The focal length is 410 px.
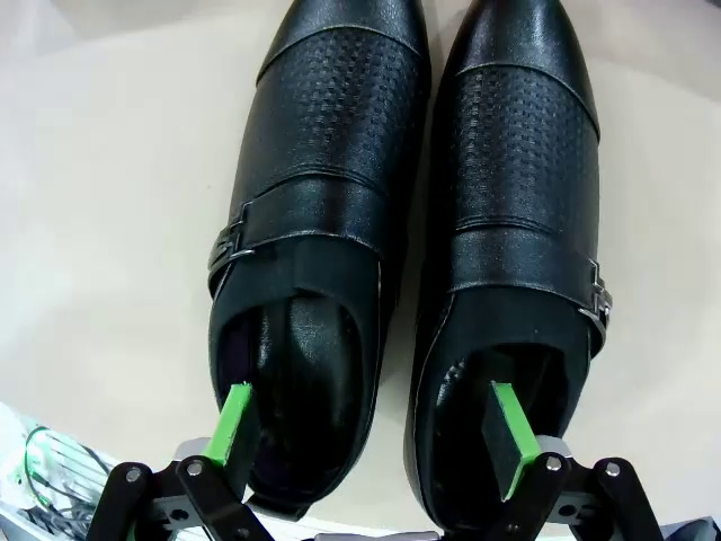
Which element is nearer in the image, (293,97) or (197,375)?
(293,97)

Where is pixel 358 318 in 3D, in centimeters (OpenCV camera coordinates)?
(-0.1, 1.3, 12.9)

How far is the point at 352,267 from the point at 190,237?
13.6 centimetres

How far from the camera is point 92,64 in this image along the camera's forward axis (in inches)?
8.00

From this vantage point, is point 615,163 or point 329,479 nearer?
point 329,479

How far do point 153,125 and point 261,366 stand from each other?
0.168 m

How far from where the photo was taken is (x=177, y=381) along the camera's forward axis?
249mm

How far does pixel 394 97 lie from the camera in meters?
0.147

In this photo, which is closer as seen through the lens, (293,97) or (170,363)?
(293,97)

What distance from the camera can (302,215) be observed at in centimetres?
13.1

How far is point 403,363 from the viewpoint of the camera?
22.6cm

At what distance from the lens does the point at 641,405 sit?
21.7 cm

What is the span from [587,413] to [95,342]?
1.120 feet

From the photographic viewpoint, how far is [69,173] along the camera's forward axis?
0.732 ft

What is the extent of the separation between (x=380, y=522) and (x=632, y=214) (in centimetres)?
26.1

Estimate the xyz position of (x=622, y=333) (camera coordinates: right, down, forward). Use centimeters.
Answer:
(15.6, 3.3, 20.8)

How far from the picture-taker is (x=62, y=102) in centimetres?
21.1
